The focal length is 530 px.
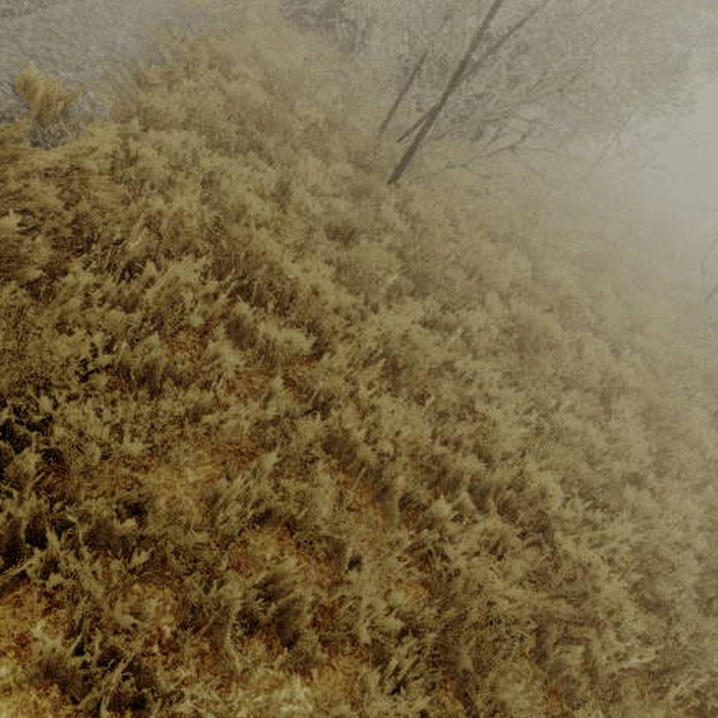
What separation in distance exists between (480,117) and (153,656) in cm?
763

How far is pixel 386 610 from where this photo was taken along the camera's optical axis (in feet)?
10.3

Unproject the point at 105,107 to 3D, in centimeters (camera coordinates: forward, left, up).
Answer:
(546, 268, 269)

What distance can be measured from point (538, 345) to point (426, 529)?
3.95 m

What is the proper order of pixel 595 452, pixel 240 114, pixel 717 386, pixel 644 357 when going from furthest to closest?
pixel 717 386
pixel 644 357
pixel 240 114
pixel 595 452

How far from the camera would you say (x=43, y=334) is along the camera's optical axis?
113 inches

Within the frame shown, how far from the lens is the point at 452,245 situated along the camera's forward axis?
314 inches

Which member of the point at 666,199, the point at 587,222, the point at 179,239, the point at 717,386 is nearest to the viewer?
the point at 179,239

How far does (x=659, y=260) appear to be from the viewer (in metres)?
15.6

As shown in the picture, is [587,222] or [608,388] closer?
[608,388]

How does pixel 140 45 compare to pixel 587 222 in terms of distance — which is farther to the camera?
pixel 587 222

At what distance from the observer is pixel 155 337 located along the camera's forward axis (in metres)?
3.70

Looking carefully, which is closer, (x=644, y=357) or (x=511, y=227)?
(x=644, y=357)

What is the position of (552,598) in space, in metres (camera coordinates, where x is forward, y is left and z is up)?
(4.37, -1.56, -1.89)

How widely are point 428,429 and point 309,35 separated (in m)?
12.4

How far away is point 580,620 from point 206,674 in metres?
2.58

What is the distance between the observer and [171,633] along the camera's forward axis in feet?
9.52

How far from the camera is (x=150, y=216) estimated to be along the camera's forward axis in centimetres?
465

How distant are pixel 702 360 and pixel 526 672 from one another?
806cm

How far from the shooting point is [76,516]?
2.77 meters

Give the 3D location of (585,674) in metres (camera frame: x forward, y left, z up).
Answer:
(3.97, -1.64, -2.24)

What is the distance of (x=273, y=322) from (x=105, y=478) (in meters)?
1.76

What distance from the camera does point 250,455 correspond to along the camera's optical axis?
3.86 m
